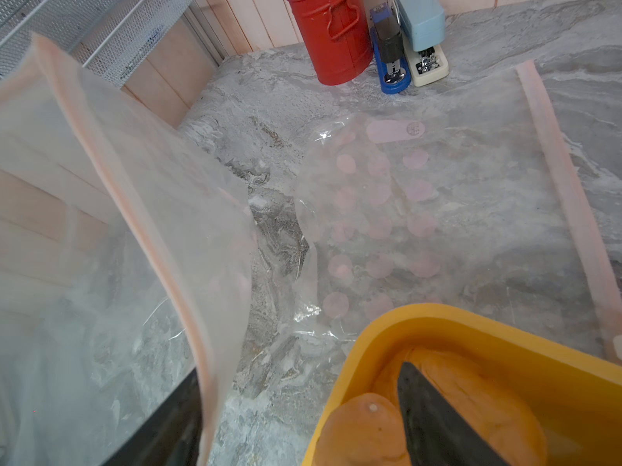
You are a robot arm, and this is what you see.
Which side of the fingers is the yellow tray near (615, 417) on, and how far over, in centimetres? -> Right: 16.1 centimetres.
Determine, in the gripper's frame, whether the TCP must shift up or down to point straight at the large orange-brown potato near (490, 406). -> Down.
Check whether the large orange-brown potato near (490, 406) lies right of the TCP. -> Yep.
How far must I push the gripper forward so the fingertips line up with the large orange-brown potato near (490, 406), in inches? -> 0.9 inches.
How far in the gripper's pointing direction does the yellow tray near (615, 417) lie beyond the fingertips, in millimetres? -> 21 millimetres.
